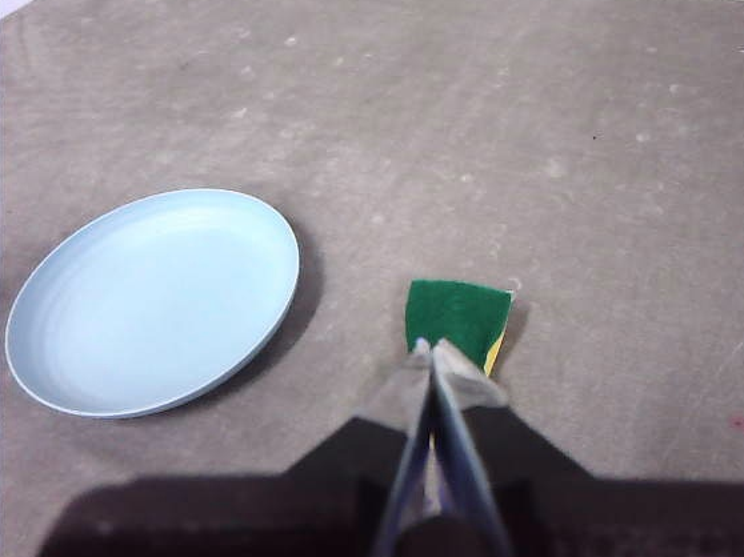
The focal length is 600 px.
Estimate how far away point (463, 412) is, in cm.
9.7
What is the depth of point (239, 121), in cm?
59.8
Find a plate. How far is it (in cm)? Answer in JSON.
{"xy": [154, 299], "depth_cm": 44.1}
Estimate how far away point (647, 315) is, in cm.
40.2
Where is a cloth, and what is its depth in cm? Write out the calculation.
Position in the image: (456, 313)
Edge pixels: (405, 309), (505, 334)
Size in pixels = √((505 - 405)² + (334 - 309)²) = 103 px
Real size ≈ 6.5 cm
Depth = focal length · real size / size in pixels = 600 · 6.5 / 103 = 37.9 cm
